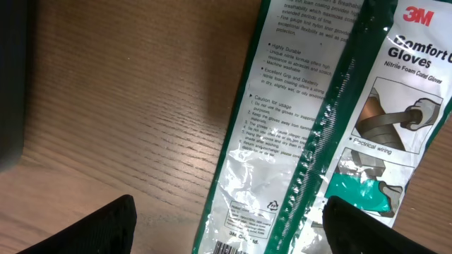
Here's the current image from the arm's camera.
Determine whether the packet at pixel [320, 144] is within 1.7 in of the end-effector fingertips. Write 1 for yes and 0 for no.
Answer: 0
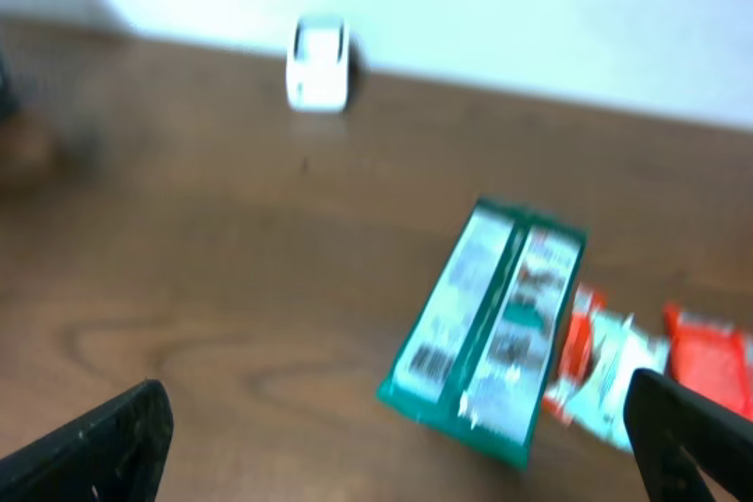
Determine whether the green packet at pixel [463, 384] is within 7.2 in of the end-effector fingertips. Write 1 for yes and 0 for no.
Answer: 0
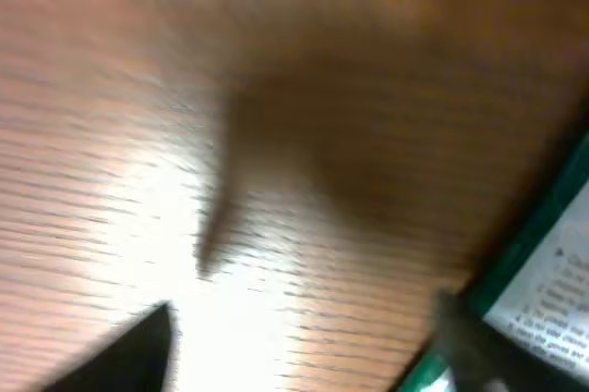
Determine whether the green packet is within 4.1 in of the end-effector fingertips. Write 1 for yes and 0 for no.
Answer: 1
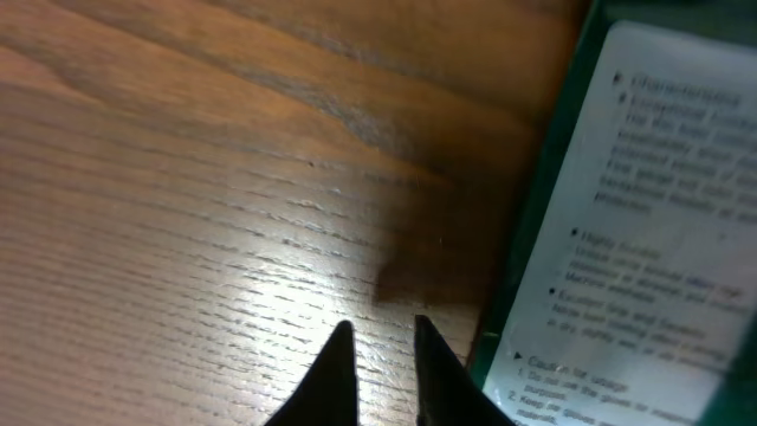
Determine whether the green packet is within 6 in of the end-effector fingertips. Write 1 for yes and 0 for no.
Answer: 1
